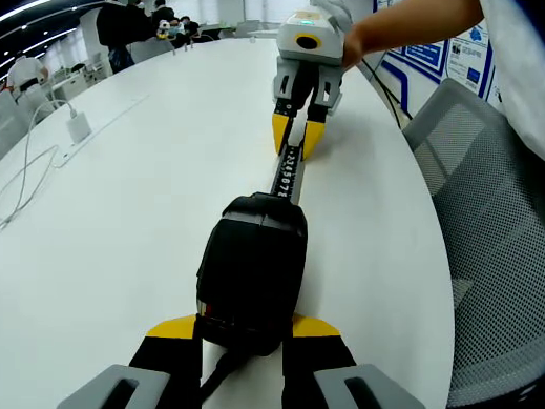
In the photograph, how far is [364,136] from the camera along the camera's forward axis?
32.9 centimetres

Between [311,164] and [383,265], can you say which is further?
[311,164]

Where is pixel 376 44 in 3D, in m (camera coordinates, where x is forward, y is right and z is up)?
(0.251, 0.167, 0.246)

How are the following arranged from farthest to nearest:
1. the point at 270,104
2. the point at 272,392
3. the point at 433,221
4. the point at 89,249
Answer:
the point at 270,104
the point at 433,221
the point at 89,249
the point at 272,392

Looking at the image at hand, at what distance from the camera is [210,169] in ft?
0.81

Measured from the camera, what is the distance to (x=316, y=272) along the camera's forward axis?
17.0 centimetres

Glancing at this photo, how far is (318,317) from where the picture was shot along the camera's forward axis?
0.14m

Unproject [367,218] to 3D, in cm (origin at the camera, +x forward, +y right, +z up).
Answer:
(21.1, 9.6, -1.3)

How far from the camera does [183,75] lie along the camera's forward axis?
57.3 centimetres

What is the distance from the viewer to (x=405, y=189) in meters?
0.25

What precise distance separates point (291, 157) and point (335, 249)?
124 millimetres

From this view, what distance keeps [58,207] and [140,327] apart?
21.9 cm

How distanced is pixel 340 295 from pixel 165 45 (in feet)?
5.58

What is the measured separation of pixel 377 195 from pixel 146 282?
9.78 inches

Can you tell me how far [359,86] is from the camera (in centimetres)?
54.5

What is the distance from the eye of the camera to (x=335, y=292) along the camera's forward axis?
15.8cm

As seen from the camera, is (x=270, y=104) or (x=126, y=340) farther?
(x=270, y=104)

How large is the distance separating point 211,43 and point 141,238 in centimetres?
161.1

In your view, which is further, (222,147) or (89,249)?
(222,147)

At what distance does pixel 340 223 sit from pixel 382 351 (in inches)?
4.81

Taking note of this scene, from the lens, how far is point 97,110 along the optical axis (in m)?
0.42

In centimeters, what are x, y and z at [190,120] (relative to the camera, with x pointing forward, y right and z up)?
(33.5, -13.3, 14.2)

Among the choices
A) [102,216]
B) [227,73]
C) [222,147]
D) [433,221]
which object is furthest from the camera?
[227,73]
